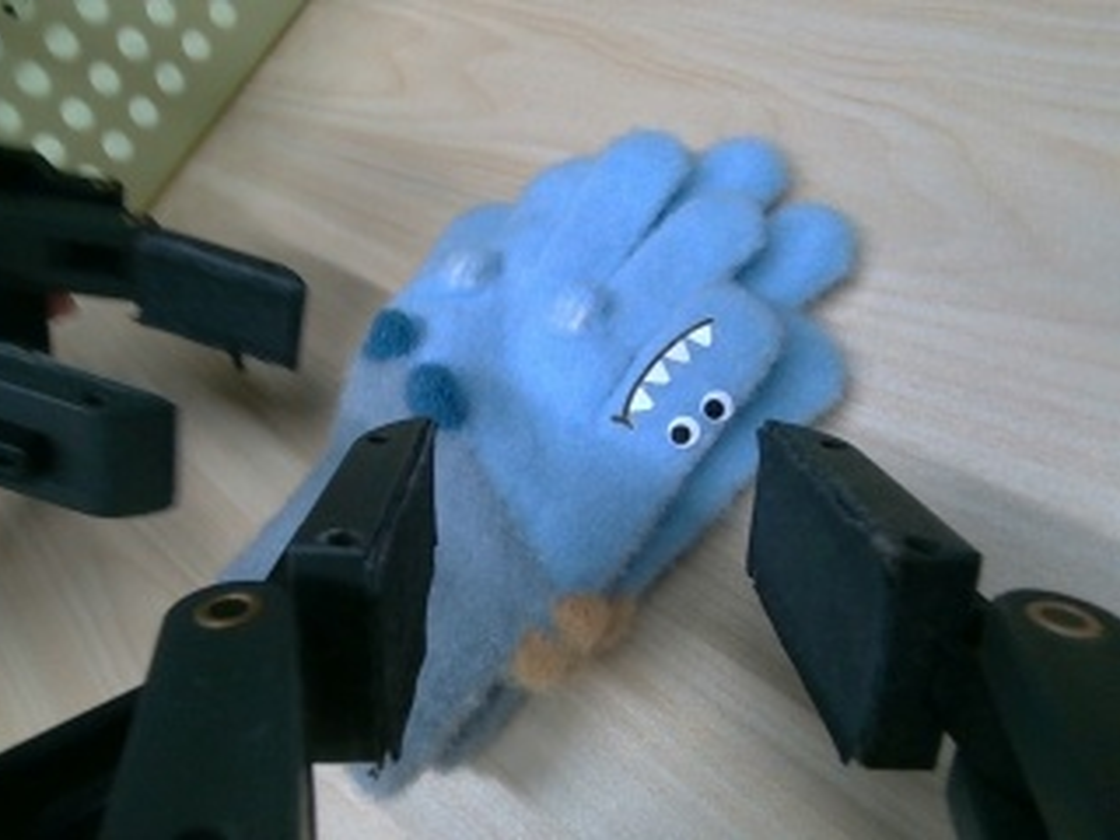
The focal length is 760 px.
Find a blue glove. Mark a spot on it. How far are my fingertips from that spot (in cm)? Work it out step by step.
Where the fingertips would meet: at (580, 464), depth ≈ 11.2 cm
Blue glove: at (596, 337), depth ≈ 14.4 cm
Ahead = object depth − fingertip depth = 14.4 − 11.2 = 3.2 cm
Right of the fingertips ≈ 0.6 cm
Down from the fingertips ≈ -2.2 cm
Distance = √(ahead² + right² + down²) = √(3.2² + 0.6² + (-2.2)²) = 3.9 cm
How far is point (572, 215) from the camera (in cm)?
16.1
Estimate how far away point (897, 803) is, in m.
0.112
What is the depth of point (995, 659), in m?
0.063
